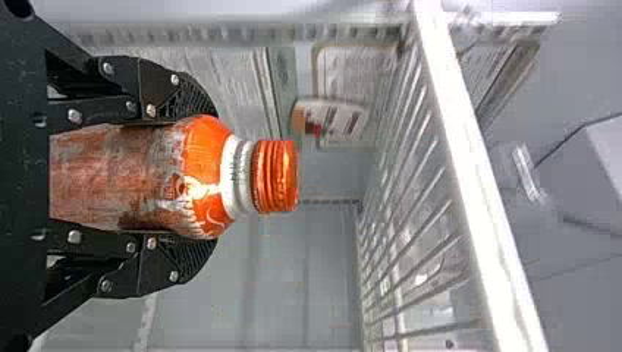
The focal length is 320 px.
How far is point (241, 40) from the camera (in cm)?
22.5
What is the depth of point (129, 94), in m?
0.12
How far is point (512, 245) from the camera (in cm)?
10.6
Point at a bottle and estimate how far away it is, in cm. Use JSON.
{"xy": [178, 178], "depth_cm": 12.4}
